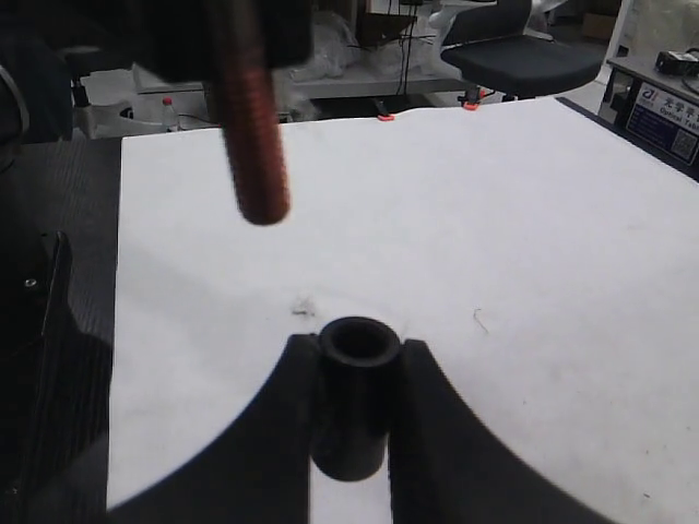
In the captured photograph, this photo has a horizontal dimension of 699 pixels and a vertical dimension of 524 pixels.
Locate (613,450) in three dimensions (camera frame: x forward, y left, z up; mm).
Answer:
(306, -145, -120)

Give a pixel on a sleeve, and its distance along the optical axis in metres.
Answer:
(355,409), 0.110 metres

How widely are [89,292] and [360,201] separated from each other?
251mm

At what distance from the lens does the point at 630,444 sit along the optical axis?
1.015 ft

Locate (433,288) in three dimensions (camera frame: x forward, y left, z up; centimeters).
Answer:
(41.9, -6.0, -4.0)

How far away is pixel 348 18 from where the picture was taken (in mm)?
2536

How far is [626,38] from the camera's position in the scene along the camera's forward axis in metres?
3.156

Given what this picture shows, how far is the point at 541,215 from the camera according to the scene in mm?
516

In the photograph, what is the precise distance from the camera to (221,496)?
0.065 metres

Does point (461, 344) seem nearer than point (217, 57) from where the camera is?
No

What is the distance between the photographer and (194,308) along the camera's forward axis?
1.286 ft

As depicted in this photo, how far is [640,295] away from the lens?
0.421 m

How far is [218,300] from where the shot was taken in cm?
39.9

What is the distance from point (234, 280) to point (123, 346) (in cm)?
9.4

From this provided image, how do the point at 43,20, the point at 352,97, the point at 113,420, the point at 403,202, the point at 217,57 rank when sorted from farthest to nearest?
1. the point at 352,97
2. the point at 403,202
3. the point at 113,420
4. the point at 43,20
5. the point at 217,57

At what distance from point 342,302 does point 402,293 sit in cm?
4.8

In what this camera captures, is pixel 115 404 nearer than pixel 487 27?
Yes

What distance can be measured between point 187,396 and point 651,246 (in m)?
0.403
